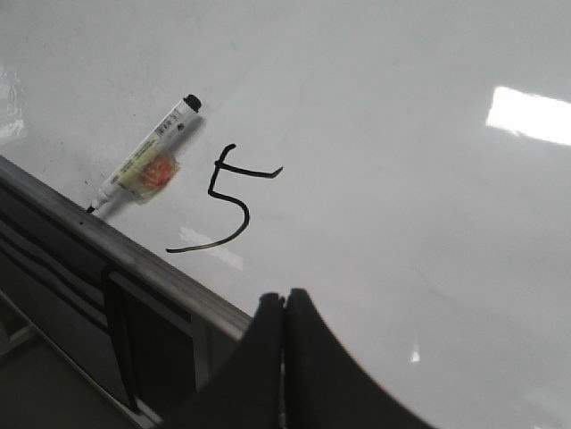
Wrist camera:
<question>Of the point at (273, 60) and the point at (533, 292), which lies nearer to the camera? Use a full sentence.</question>
<answer>Of the point at (273, 60) and the point at (533, 292), nearest the camera position is the point at (533, 292).</answer>
<question>Give me the depth of the point at (103, 287). Use a full sentence.</question>
<answer>From the look of it, the point at (103, 287) is 50.4 centimetres from the camera.</answer>
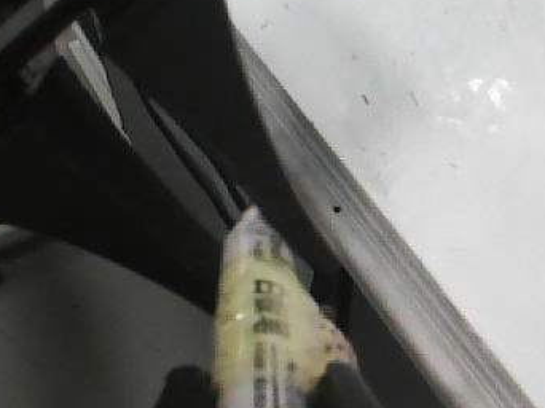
<question>Of the point at (273, 110) and the point at (54, 94), which lies nearer to the camera? Use a full sentence.</question>
<answer>Of the point at (273, 110) and the point at (54, 94), nearest the camera position is the point at (54, 94).</answer>
<question>Give me the depth of the point at (443, 110). Use a full sentence.</question>
<answer>From the look of it, the point at (443, 110) is 25.6 centimetres from the camera.</answer>
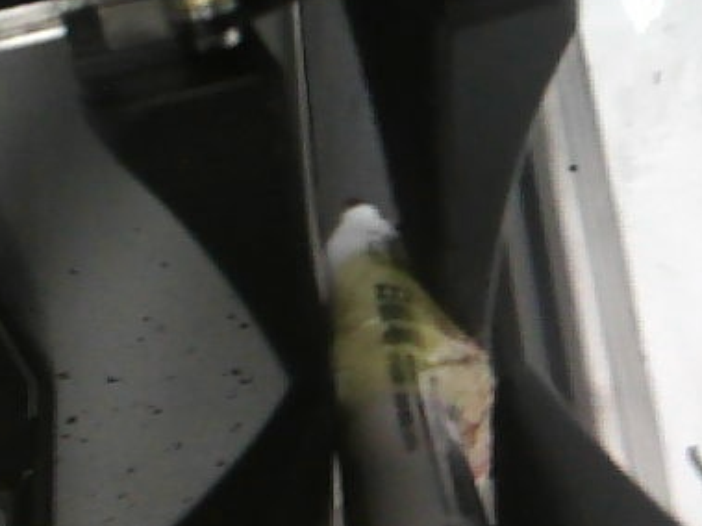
<question>Of the point at (137, 173) and the point at (632, 15), which lies nearer to the camera? Use a full sentence.</question>
<answer>Of the point at (137, 173) and the point at (632, 15), nearest the camera position is the point at (137, 173).</answer>
<question>Give me the depth of the point at (245, 206). Use a full sentence.</question>
<answer>From the look of it, the point at (245, 206) is 13.0 centimetres from the camera.</answer>
